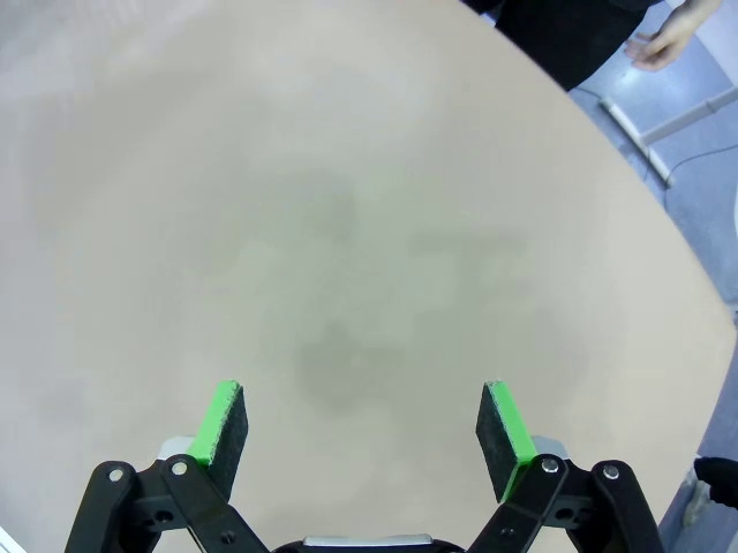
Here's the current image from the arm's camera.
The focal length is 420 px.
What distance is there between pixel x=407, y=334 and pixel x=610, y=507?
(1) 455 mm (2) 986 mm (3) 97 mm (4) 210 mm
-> (4)
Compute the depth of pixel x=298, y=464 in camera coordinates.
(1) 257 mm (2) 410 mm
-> (1)
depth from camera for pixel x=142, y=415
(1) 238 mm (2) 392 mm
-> (1)
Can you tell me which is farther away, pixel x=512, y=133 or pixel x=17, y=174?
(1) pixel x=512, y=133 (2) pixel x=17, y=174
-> (1)
